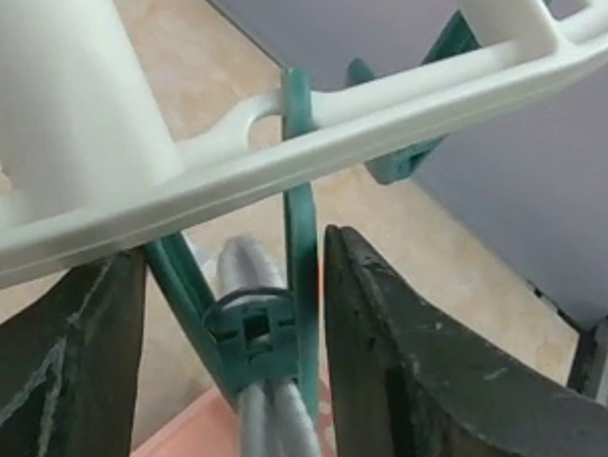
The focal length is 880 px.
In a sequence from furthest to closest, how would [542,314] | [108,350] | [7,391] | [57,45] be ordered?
1. [542,314]
2. [57,45]
3. [108,350]
4. [7,391]

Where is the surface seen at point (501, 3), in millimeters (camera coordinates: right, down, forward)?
(36, -41, 158)

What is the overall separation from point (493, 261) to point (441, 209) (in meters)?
0.07

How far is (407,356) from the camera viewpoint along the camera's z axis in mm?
90

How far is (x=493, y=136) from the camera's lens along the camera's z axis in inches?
33.38

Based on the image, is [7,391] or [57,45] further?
[57,45]

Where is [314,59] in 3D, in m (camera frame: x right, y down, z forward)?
(0.009, -0.173, 0.884)

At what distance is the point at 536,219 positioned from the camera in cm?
88.3

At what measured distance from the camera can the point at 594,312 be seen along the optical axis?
911mm

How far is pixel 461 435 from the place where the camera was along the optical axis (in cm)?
6.7

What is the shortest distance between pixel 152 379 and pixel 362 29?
41.7 cm

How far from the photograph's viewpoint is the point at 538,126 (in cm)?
82.1

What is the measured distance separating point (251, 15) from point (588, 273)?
41.9 cm

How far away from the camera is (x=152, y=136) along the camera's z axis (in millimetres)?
135

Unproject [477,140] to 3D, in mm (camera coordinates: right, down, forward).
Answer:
(166, -87, 859)

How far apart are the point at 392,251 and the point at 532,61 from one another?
61.6 centimetres

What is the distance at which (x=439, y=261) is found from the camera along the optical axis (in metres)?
0.80

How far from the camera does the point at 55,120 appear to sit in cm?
13.1

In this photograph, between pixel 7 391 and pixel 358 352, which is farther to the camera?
pixel 358 352

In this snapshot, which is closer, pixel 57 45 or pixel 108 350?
pixel 108 350

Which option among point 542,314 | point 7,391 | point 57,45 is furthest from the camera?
point 542,314

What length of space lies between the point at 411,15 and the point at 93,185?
2.353 ft

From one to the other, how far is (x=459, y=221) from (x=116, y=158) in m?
0.73
